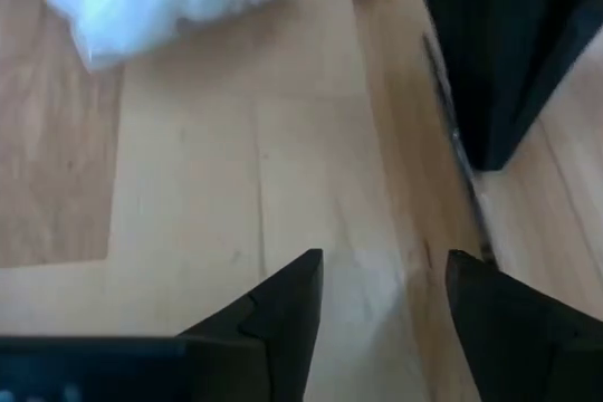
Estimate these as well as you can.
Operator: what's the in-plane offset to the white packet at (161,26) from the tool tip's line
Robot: For a straight-on approach to the white packet at (161,26), shift the end effector 7cm left and 7cm up.
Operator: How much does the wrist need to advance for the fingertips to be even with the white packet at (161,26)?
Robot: The remaining forward travel before the fingers are even with the white packet at (161,26) is 3cm.
